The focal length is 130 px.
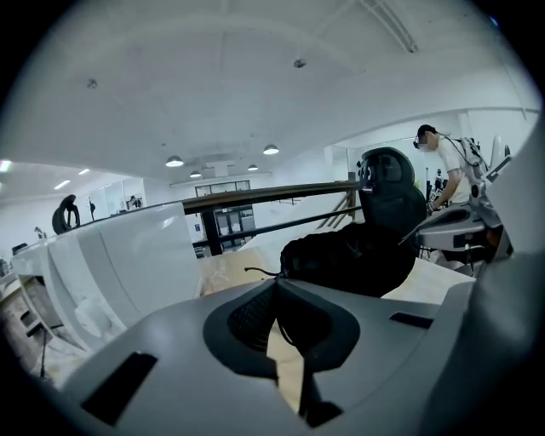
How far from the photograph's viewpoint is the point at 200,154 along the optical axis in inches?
182.09

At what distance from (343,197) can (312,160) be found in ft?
6.955

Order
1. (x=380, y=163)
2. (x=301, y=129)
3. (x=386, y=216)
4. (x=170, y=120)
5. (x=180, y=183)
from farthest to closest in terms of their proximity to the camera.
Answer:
1. (x=180, y=183)
2. (x=301, y=129)
3. (x=170, y=120)
4. (x=386, y=216)
5. (x=380, y=163)

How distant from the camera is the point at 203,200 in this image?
0.573 m

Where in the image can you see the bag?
(349,255)

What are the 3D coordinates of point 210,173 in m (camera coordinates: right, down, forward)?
(-3.022, -2.113, 5.656)

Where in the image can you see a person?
(446, 160)

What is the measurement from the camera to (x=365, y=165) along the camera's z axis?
18.70 inches

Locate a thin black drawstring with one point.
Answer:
(271, 274)

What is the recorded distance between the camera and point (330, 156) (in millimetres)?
3562

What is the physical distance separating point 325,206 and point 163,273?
287.2 cm

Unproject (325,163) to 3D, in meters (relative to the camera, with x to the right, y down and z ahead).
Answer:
(1.644, -1.722, 3.758)

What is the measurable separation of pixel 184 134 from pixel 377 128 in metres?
5.090

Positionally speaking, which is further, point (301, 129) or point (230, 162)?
point (230, 162)

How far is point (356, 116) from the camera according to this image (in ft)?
7.360

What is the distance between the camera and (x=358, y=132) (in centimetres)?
243.4

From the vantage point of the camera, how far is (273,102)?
105.82 inches

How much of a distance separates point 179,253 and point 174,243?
0.025m

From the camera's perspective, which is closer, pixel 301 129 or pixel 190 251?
pixel 190 251

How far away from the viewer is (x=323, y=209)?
267.1cm
